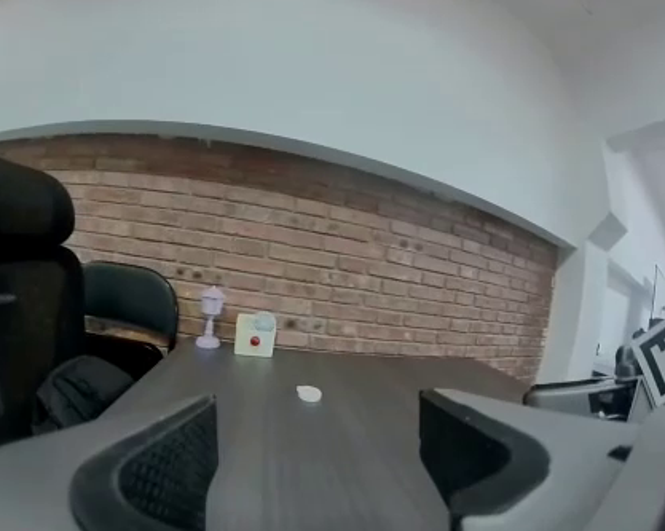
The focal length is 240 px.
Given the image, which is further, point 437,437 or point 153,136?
point 153,136

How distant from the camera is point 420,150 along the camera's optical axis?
801 millimetres

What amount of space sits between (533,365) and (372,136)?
5.177 feet

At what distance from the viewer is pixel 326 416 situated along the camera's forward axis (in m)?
0.43

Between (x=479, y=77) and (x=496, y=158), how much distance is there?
446 mm

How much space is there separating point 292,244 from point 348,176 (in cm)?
33.4

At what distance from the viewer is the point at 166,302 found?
0.68m

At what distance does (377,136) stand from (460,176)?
14.15 inches

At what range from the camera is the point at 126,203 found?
680 millimetres

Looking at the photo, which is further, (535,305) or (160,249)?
(535,305)

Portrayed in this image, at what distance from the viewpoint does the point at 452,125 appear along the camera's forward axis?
0.84m

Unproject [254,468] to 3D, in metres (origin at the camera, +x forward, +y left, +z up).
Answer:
(0.264, 0.108, -0.284)

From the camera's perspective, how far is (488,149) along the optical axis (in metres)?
0.89

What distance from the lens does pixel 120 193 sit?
2.208 ft

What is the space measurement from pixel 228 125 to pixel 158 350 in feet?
2.44

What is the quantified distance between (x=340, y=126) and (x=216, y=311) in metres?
0.71

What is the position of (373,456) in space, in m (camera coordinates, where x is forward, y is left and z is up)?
(0.328, -0.071, -0.316)

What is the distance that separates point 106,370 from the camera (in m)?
0.36

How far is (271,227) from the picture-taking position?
808 mm

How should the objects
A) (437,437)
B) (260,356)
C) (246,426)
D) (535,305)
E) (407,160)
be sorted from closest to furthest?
(437,437) < (246,426) < (260,356) < (407,160) < (535,305)

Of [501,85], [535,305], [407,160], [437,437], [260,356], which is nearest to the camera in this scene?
[437,437]

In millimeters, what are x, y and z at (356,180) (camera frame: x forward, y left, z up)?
(887, -91, 321)

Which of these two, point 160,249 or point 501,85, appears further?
point 501,85
